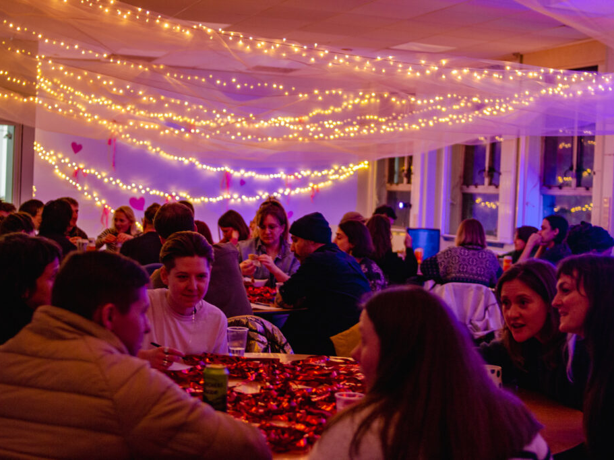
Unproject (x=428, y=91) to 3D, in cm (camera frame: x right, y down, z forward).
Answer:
(83, -95, 464)

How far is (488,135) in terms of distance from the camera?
17.3 ft

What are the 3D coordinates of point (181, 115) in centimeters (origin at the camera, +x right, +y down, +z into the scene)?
(-94, -86, 509)

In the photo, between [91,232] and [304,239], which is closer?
[304,239]

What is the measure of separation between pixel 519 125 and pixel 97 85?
10.0 ft

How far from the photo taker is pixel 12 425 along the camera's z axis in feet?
4.87

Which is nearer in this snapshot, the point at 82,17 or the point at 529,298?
the point at 529,298

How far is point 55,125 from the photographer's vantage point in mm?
5730

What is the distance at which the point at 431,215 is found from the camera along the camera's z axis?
10399 millimetres

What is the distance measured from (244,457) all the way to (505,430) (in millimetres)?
598

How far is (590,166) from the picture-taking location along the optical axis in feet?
26.0

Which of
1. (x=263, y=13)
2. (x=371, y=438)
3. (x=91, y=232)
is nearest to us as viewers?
(x=371, y=438)

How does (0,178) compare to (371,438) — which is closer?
(371,438)

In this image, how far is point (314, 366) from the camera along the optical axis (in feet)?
9.02

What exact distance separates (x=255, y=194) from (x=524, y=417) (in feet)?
32.6

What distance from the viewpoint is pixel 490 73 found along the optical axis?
4396mm

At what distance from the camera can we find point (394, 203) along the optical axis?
1168 cm

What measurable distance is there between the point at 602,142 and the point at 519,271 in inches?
212

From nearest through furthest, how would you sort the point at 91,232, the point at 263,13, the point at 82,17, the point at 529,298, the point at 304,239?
the point at 529,298 → the point at 82,17 → the point at 304,239 → the point at 263,13 → the point at 91,232

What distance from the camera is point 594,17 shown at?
13.3ft

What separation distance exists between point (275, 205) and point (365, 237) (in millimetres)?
846

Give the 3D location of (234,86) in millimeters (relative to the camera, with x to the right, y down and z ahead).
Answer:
(-498, -983, 4667)

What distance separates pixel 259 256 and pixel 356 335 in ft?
6.43
